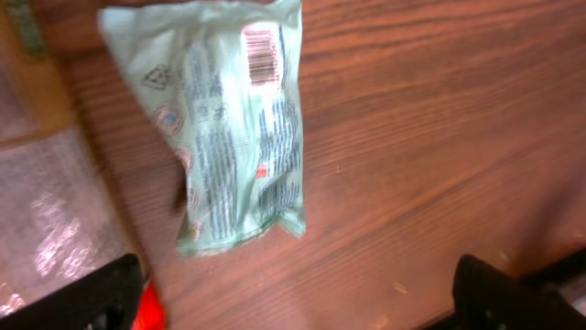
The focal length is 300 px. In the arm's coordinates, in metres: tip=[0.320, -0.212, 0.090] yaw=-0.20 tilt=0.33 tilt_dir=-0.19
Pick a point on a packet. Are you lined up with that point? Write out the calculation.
Packet: pixel (238, 128)
Going straight down, the gripper lands at: (250, 177)
Error right in the picture ≈ -0.004 m
Error up in the picture ≈ 0.026 m
Picture right, in the arm's axes = (cos(yaw), sin(yaw)) = (cos(-0.20), sin(-0.20)) = (0.980, -0.199)
Picture up, in the arm's axes = (-sin(yaw), cos(yaw)) = (0.199, 0.980)
Move = error right · picture right + error up · picture up = -0.004 · (0.980, -0.199) + 0.026 · (0.199, 0.980) = (0.001, 0.026) m
New position = tip + move = (0.320, -0.212) + (0.001, 0.026) = (0.321, -0.186) m
Length of the move = √(0.001² + 0.026²) = 0.026 m
Lined up (within 0.02 m)? 0.026 ≥ 0.02, so no
